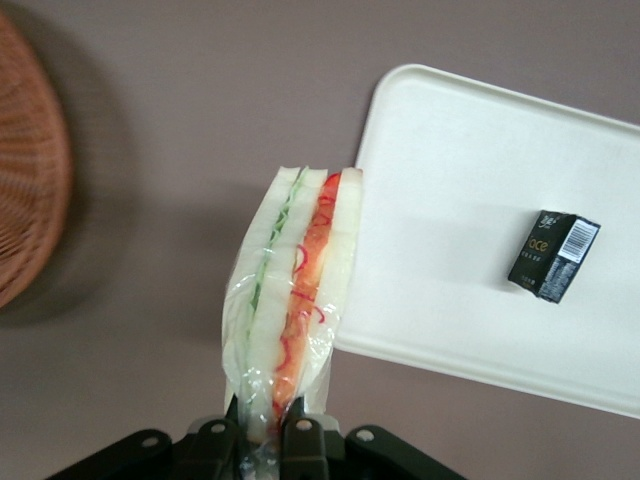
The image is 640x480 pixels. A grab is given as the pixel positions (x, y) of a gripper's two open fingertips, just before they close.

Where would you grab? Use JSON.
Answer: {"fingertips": [[510, 234], [581, 271]]}

